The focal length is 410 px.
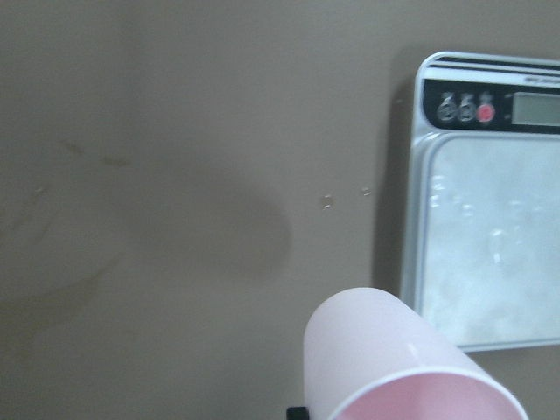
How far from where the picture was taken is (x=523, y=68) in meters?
0.280

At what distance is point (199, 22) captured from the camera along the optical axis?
25.8cm

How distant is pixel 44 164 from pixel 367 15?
0.759 ft

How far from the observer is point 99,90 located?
0.824 ft

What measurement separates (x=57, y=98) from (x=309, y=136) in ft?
0.524

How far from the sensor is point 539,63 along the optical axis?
282mm

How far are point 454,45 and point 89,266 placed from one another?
29.3cm

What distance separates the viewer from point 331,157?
283mm

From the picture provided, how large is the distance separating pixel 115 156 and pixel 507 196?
0.838 feet

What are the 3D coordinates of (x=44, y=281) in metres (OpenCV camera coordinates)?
(-0.149, 0.044, 0.257)

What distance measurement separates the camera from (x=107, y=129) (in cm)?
25.4

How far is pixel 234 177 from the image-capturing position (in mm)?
272

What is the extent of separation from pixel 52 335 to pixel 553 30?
41.6cm

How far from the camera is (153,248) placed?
0.876 feet

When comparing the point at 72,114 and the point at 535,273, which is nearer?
the point at 72,114

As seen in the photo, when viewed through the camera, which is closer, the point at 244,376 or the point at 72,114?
the point at 72,114

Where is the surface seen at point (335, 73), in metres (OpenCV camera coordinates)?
(0.038, -0.095, 0.277)

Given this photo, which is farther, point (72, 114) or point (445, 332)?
point (445, 332)

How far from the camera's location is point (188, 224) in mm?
269

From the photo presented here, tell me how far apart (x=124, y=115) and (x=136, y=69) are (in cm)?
3.0

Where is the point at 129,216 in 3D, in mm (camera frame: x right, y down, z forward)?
(-97, 3, 262)
